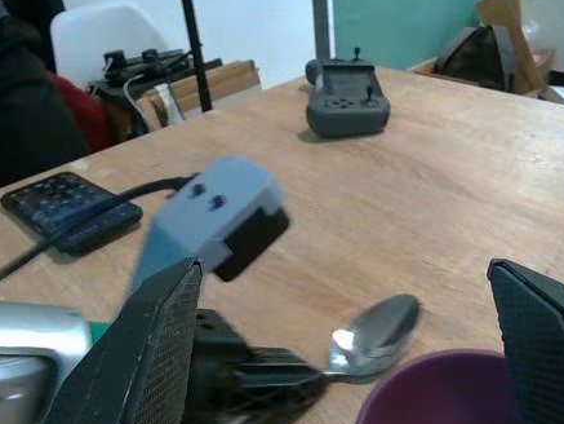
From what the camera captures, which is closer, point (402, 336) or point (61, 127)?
point (402, 336)

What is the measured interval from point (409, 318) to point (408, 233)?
10.4 centimetres

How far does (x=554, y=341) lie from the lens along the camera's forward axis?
8.1cm

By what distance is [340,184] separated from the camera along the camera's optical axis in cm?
48.4

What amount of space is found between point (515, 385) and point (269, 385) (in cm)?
16.8

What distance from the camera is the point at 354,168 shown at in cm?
50.7

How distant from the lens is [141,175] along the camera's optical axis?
0.551m

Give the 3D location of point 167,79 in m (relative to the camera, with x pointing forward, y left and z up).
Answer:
(1.075, 0.238, 0.274)

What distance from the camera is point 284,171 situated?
1.698 ft

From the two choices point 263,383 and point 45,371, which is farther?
point 263,383

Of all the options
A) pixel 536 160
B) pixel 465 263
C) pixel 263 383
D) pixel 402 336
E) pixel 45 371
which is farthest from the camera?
pixel 536 160

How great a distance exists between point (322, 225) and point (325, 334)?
0.416ft

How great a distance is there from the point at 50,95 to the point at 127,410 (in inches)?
37.81

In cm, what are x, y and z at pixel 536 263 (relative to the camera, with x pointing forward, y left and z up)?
(35.4, -17.4, -3.5)

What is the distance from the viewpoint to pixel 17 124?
0.885m

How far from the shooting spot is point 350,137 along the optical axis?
573 millimetres

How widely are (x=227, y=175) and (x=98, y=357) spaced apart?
14.7 centimetres

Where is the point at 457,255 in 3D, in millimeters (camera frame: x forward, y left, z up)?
(371, -126, -31)

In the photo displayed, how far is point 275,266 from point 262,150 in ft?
0.697

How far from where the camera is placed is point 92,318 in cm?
35.1

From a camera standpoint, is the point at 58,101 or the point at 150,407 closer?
the point at 150,407

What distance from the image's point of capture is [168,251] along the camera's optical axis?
20.9 centimetres

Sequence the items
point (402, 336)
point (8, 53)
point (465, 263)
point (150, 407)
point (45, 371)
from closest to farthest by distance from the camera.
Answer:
point (150, 407) < point (45, 371) < point (402, 336) < point (465, 263) < point (8, 53)
